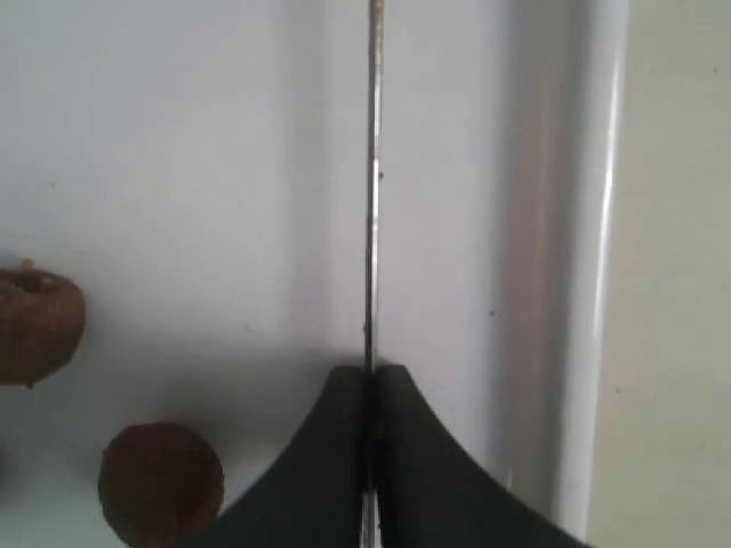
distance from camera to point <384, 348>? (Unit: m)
0.124
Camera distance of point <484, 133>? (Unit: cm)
11.2
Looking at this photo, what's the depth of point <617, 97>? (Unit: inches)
4.3
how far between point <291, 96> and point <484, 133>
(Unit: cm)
4.0
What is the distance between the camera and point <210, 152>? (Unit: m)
0.118
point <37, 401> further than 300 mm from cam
No.
